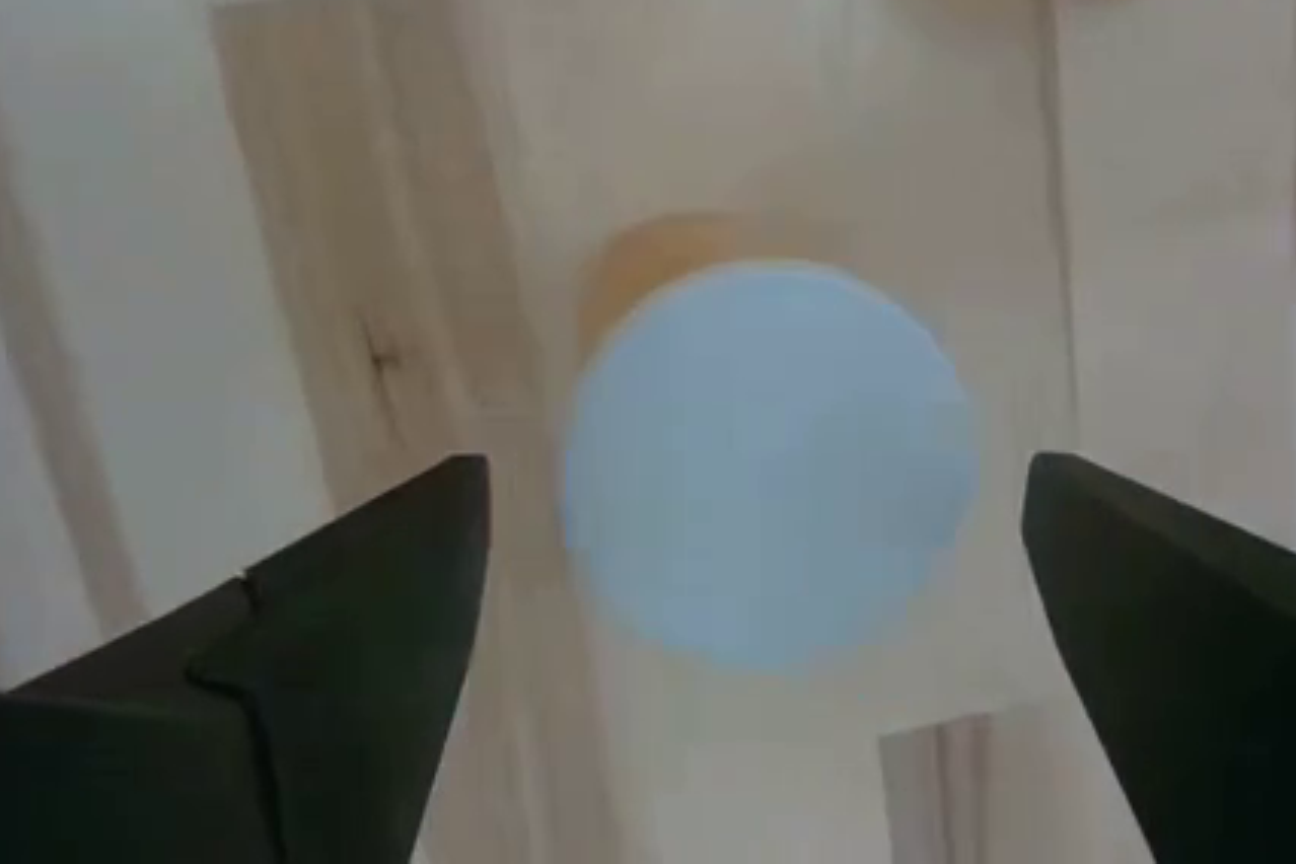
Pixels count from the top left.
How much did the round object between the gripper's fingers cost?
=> The photo can't tell us its price.
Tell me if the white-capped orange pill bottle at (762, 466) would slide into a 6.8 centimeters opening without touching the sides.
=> Yes.
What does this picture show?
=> A gripper's two dark fingers are open on either side of an object with a round, pale bluish-white top and a bit of orange showing behind it, on a wooden surface.
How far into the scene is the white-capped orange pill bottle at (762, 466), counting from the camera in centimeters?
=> 10.3
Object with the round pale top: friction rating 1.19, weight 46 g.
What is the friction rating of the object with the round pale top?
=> It is 1.19.
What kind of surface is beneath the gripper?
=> It is a light wooden surface with darker brown strips.
